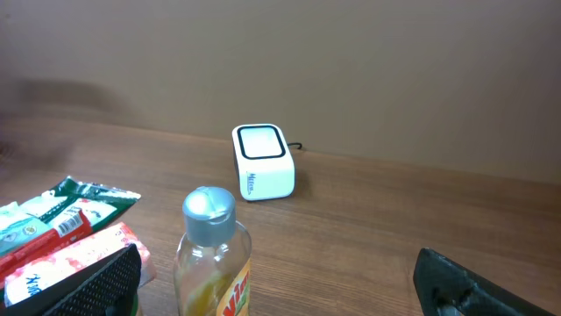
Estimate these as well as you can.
If the gripper moves 3 centimetres in the direction it points, is it still short of the yellow bottle at (211, 264), or not?
Answer:
Yes.
If the gripper moves 10 centimetres in the direction it points, is it still short of the package at (49, 269), or not?
Answer:
No.
In the wrist camera image, what side-to-side and up-down translation aligns the tool tip with the package at (49, 269), in cm? No need to be exact.
Answer:
15 centimetres to the left, then 7 centimetres down.
To center the yellow bottle at (211, 264) on the gripper's axis, what sideways and vertical motion is required, in cm? No need to be exact.
Answer:
4 centimetres to the left, then 6 centimetres down.
